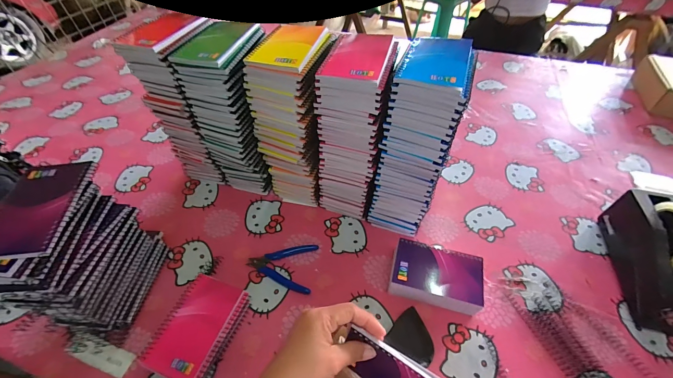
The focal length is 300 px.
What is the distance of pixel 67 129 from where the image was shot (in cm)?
76.8

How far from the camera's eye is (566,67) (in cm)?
95.4

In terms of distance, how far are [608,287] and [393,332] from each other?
363 mm

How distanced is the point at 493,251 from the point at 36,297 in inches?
25.04

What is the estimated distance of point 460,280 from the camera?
0.447 m

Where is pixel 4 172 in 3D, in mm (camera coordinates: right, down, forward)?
(-597, -30, 536)

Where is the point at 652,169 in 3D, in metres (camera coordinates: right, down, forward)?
(0.696, -0.042, 0.657)

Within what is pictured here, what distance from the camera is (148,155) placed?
699mm

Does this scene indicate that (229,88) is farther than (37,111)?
No

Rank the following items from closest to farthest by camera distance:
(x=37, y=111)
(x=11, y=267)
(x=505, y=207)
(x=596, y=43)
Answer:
(x=11, y=267) → (x=505, y=207) → (x=37, y=111) → (x=596, y=43)

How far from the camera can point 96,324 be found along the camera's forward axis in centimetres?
39.2

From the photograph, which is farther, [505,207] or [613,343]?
[505,207]

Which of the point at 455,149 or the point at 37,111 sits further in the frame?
the point at 37,111

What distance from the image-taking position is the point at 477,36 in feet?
5.074

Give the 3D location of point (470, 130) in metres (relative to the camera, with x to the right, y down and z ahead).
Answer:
(0.336, -0.147, 0.746)

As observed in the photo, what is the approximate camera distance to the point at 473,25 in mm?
1555

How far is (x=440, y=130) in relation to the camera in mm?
395

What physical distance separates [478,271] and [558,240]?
0.208 m

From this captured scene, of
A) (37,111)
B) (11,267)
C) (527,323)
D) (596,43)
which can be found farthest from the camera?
(596,43)

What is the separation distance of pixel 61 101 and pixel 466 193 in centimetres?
111.6

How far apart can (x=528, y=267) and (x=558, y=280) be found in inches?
1.75

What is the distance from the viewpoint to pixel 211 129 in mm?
502

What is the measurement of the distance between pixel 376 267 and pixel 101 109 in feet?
2.843
